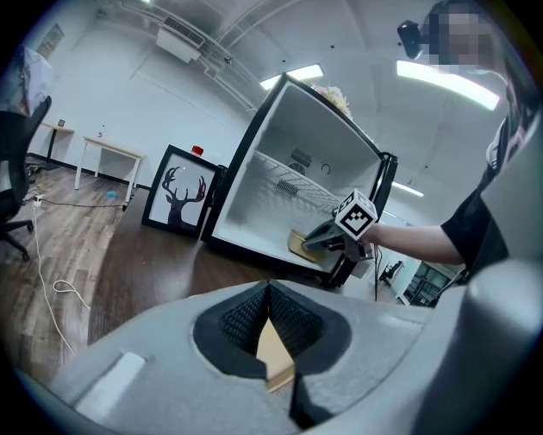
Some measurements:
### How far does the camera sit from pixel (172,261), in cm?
20.4

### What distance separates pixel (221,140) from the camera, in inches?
110.8

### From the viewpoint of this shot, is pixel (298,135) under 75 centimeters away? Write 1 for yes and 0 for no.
1

